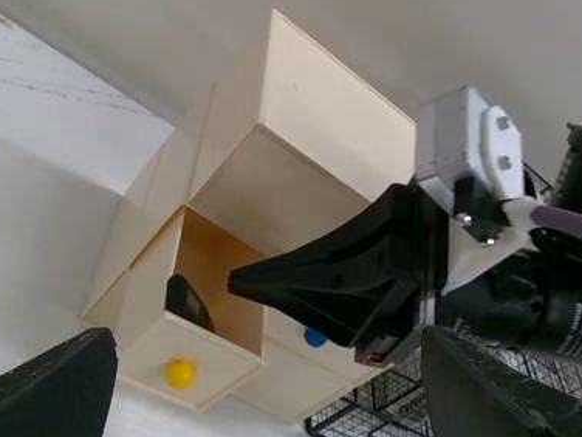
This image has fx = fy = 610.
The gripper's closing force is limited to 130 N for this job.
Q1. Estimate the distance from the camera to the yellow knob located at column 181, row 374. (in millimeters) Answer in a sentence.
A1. The yellow knob located at column 181, row 374 lies at roughly 360 mm from the camera.

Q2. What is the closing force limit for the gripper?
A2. 130 N

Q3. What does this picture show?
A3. A black robot gripper is near an open drawer of a pale cabinet, with a dark object inside the drawer.

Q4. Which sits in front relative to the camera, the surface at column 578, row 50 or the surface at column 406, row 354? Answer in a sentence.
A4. For the surface at column 578, row 50 versus the surface at column 406, row 354, closer to the camera is the surface at column 406, row 354.

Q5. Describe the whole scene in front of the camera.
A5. A pale cabinet with small drawers stands tilted in the view, and one drawer is pulled open with a dark object inside it. A black robot gripper reaches in from the right, with its pointed fingers near the open drawer. Behind and around it are light, plain surfaces, with some black wire mesh at the lower right.

